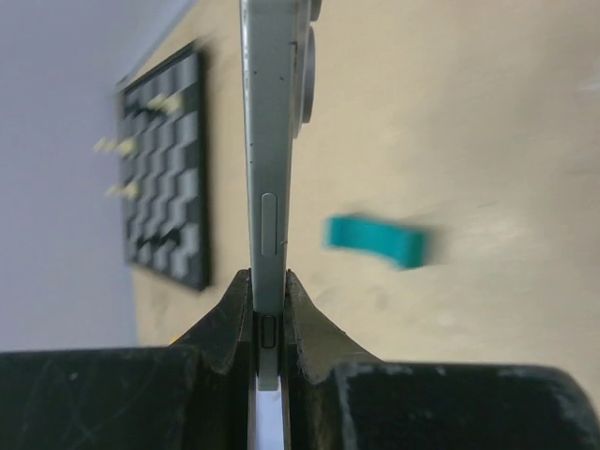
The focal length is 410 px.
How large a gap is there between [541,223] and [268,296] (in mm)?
188

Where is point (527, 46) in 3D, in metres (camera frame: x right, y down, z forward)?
(0.123, -0.097, 0.228)

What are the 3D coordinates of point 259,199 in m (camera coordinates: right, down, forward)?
(-0.009, -0.005, 0.085)

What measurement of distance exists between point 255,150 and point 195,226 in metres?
0.44

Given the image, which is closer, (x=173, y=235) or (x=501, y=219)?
(x=501, y=219)

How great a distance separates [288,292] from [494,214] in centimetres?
17.7

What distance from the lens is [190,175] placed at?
50.7 centimetres

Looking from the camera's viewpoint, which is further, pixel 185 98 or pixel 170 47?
pixel 170 47

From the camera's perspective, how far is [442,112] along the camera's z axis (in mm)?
268

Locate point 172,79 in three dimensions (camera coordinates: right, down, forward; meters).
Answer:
(-0.169, -0.194, 0.531)

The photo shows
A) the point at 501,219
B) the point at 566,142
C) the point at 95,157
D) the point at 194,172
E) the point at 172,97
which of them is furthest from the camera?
the point at 95,157

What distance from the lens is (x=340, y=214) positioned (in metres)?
0.34

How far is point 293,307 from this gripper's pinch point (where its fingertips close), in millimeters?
47

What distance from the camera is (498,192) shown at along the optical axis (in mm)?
244

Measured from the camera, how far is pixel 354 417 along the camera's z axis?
3.1cm

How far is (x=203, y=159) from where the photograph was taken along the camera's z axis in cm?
49.8

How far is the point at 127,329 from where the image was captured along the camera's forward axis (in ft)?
2.75

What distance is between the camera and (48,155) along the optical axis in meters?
0.76

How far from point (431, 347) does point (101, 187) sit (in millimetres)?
754

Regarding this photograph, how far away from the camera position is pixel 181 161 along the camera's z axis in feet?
1.72

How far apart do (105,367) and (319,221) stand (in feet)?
1.08

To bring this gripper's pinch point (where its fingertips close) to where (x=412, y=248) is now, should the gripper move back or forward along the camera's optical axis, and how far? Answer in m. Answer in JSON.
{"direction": "forward", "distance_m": 0.125}

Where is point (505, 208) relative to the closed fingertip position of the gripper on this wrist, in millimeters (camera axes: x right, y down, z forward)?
(130, -38, 94)

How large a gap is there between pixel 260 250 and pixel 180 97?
0.48m

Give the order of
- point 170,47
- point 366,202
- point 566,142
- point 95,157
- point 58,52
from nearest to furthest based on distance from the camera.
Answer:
point 566,142, point 366,202, point 170,47, point 58,52, point 95,157

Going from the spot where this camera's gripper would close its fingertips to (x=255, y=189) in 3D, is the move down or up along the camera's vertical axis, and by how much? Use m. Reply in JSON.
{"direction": "up", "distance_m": 0.035}

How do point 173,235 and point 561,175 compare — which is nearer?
point 561,175
